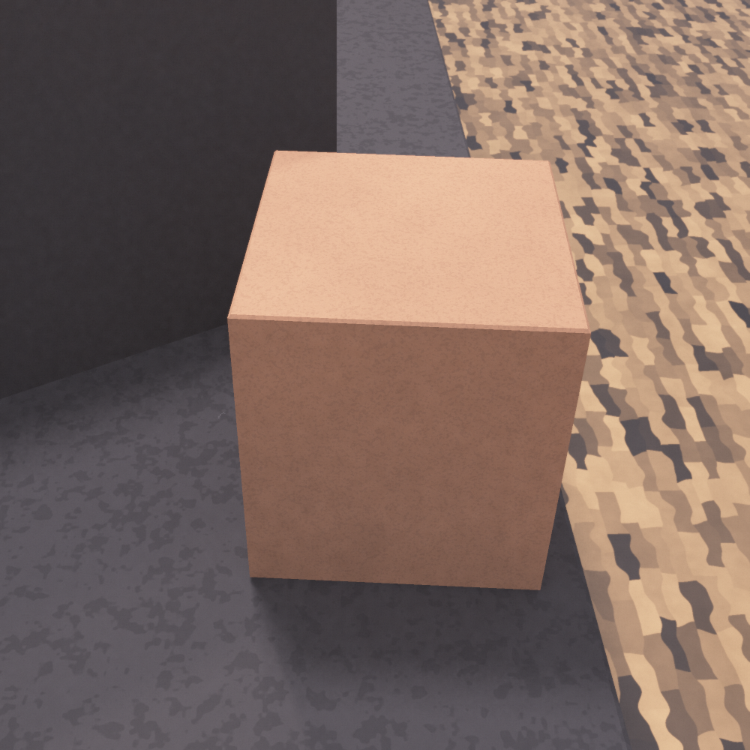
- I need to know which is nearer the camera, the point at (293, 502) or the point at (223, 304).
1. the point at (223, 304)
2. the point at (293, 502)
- 2
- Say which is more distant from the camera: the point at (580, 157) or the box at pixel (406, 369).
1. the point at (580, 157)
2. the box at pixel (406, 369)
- 1
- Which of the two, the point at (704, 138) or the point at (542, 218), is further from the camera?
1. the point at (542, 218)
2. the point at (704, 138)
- 2
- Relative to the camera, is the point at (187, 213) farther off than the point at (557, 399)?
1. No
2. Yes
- 2
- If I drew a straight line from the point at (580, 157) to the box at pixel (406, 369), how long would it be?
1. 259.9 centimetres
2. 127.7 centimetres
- 1
